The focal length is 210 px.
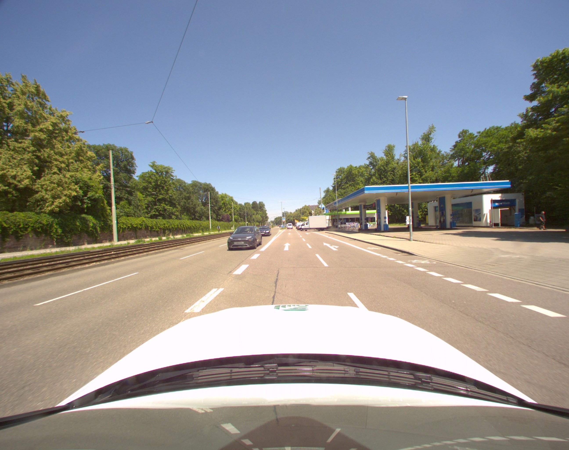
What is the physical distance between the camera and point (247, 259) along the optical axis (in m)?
9.35

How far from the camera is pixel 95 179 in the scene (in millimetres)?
27570

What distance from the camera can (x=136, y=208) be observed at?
107 feet

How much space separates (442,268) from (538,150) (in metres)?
14.9

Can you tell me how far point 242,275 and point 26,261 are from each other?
1396 cm

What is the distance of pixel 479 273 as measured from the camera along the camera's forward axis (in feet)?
21.1

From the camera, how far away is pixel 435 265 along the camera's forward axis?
7.73 meters

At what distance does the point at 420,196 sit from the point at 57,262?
38199 millimetres

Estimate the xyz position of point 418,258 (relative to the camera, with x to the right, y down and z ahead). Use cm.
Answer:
(570, 150, 932)

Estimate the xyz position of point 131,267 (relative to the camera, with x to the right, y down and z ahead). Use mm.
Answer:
(-6384, 1745, 8675)

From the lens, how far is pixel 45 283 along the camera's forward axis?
6.37m

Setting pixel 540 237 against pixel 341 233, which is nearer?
pixel 540 237

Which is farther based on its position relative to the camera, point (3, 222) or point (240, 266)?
point (3, 222)

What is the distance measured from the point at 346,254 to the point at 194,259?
7373 millimetres

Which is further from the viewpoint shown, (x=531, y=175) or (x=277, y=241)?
(x=531, y=175)

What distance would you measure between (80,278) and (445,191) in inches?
1292

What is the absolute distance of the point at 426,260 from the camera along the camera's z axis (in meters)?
8.78

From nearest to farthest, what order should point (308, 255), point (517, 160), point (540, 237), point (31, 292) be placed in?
point (31, 292), point (308, 255), point (540, 237), point (517, 160)

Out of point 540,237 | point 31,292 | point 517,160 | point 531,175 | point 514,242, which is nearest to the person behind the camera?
point 31,292

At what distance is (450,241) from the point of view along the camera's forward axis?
45.4ft

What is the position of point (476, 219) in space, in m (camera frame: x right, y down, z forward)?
(27.06, -0.57, 30.65)

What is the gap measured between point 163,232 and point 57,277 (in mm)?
30828

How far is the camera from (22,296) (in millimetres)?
5171
